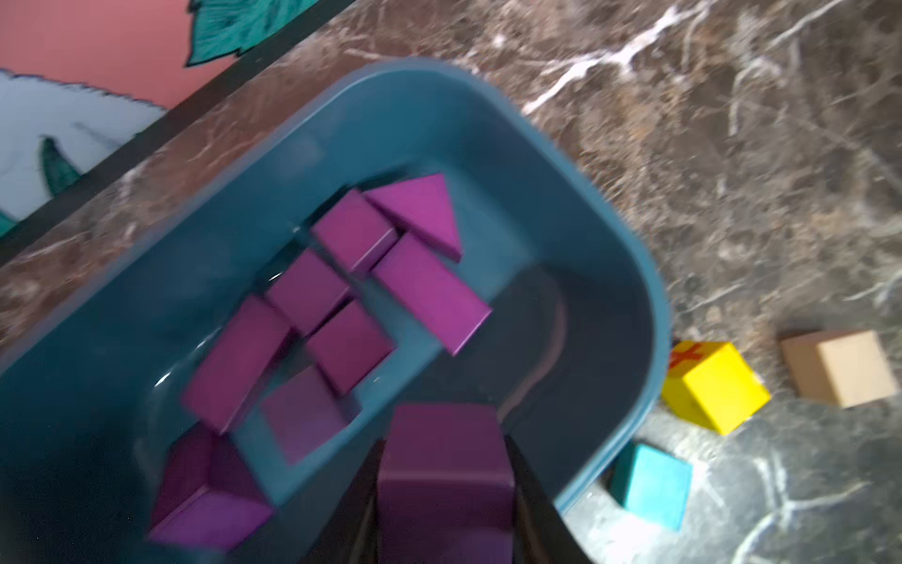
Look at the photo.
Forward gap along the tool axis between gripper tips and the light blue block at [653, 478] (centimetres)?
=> 3.2 cm or so.
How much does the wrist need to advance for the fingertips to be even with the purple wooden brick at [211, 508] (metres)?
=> 0.018 m.
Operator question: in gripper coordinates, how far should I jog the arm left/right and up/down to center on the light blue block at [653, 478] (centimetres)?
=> To center the light blue block at [653, 478] on the tool axis, the gripper moves 10.1 cm to the right and 6.3 cm down.
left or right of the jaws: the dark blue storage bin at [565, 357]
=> Looks like right.
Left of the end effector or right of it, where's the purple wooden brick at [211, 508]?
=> Left, that's it.
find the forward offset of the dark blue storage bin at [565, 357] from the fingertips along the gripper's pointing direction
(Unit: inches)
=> 2.5 in ahead.
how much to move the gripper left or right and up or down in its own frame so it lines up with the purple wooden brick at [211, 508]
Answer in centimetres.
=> Move the gripper 10.2 cm to the left and 6.0 cm down.
